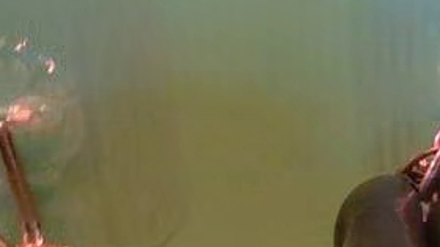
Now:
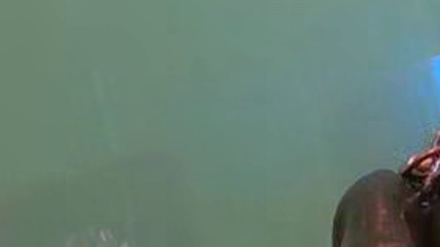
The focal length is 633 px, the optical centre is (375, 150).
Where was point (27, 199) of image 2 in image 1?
out of view
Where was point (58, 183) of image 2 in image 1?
out of view
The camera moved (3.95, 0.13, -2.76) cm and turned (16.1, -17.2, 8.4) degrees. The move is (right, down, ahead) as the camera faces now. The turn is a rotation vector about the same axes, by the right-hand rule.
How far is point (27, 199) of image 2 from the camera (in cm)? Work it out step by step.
In image 1: out of view, so can't triangulate
Depth ≈ 15.4 cm
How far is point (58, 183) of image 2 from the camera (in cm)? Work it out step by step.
In image 1: out of view, so can't triangulate
Depth ≈ 15.3 cm
